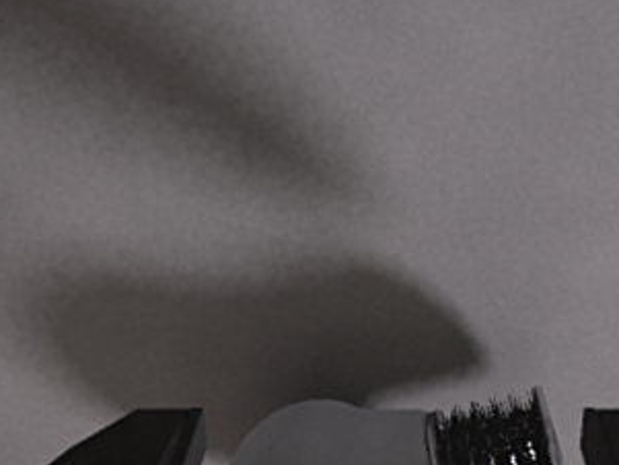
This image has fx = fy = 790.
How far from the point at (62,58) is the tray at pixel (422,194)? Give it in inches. 2.1 inches.
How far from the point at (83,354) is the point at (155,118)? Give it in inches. 1.6 inches.
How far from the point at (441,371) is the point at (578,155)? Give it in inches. 1.6 inches.
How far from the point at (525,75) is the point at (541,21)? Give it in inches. 0.3 inches.
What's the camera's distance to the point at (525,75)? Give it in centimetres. 10.2 centimetres.
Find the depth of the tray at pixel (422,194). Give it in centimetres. 11.1 centimetres.
